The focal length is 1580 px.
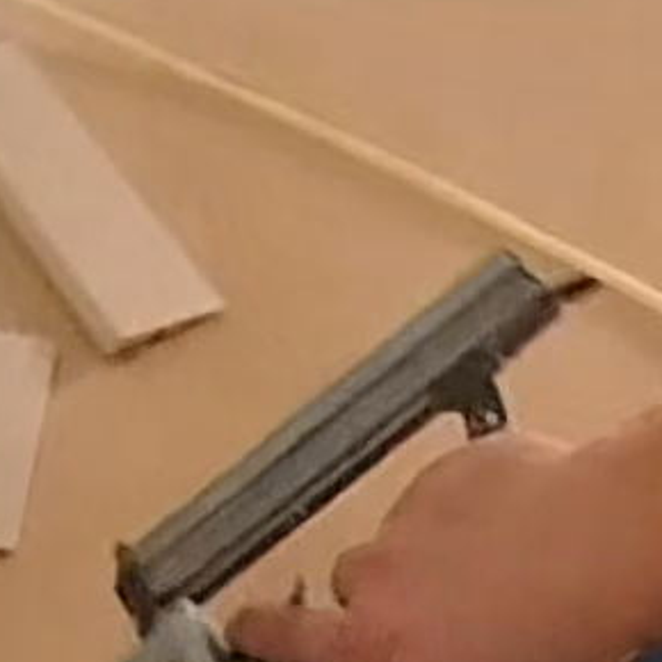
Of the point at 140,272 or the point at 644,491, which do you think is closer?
the point at 644,491

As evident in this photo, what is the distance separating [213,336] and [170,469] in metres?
0.088

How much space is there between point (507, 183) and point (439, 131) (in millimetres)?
76

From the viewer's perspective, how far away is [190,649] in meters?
0.578

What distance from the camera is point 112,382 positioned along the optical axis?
32.91 inches

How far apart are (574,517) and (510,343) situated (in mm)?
157

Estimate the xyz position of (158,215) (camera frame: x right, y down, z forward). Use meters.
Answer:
(-0.096, -0.064, 0.888)

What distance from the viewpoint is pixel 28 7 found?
1031mm

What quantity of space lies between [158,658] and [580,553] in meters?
0.180

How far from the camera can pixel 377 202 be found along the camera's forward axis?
88.7 centimetres

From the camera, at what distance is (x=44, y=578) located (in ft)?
2.440

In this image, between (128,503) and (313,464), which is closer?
(313,464)

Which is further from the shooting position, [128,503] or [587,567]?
[128,503]

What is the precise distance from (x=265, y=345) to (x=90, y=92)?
0.231 metres

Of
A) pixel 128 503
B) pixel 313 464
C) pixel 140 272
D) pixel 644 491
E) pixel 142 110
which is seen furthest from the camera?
pixel 142 110

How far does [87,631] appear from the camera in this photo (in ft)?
2.321

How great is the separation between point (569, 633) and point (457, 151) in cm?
97.1

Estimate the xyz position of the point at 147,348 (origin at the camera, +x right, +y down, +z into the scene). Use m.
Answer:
(-0.099, 0.009, 0.846)

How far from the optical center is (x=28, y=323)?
846 mm

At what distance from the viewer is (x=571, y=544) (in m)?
0.480

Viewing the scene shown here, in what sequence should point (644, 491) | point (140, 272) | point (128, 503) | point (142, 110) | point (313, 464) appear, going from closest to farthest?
point (644, 491), point (313, 464), point (128, 503), point (140, 272), point (142, 110)

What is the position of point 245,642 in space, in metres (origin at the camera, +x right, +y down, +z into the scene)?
(-0.032, 0.116, 0.580)

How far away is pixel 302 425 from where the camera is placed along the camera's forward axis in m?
0.637
